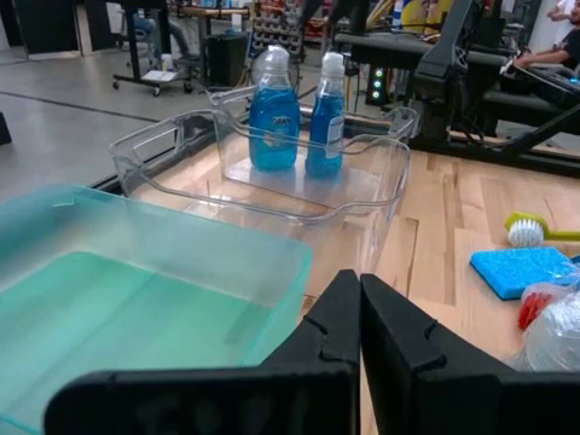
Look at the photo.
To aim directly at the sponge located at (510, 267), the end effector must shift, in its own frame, down.
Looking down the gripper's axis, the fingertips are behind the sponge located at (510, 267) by 10 in.
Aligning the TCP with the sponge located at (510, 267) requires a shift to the right.
